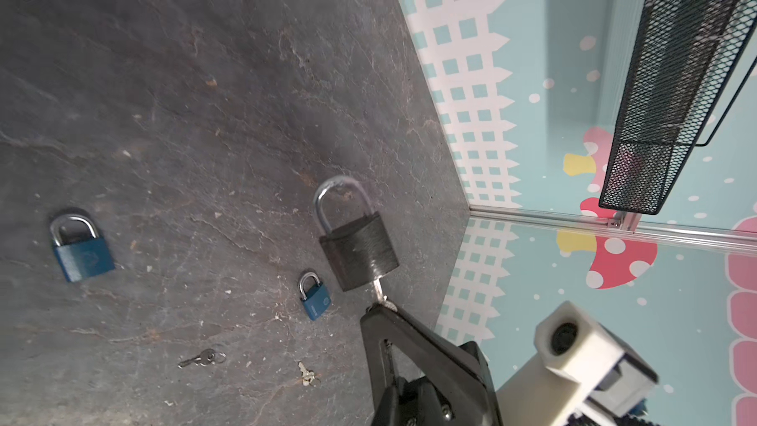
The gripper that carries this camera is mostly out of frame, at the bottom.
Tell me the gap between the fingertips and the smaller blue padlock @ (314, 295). 31.0 cm
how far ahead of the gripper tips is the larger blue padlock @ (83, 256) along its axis 11.2 cm
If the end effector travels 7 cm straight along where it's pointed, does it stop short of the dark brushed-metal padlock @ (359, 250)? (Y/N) N
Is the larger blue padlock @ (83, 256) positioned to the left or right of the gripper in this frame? left
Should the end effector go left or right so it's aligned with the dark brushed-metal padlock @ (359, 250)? left
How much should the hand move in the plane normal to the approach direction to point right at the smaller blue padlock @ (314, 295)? left 12.1 cm, then down 14.1 cm
